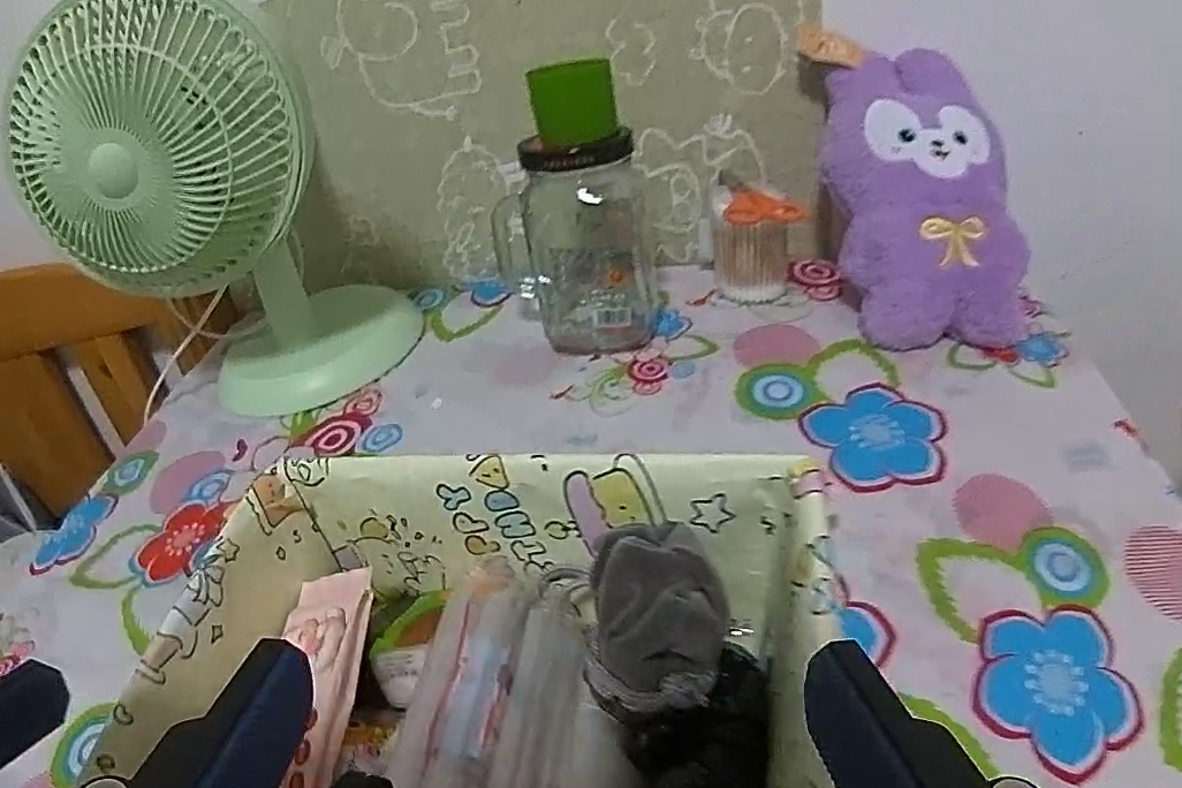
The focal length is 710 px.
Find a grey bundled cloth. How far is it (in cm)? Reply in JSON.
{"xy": [661, 603], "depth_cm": 17.7}
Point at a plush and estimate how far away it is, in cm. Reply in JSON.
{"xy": [937, 254], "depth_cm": 38.3}
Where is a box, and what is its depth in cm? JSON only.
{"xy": [418, 520], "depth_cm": 24.7}
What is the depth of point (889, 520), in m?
0.310
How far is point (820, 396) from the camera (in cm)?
39.3
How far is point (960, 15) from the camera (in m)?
0.393
